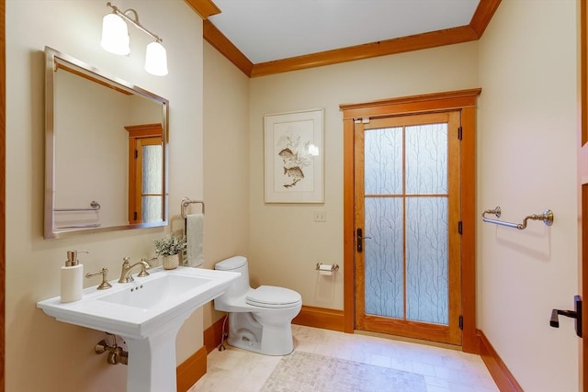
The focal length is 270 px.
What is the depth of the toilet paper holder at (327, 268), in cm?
255.5
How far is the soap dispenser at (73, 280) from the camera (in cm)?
109.5
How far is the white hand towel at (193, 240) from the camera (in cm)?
178.4
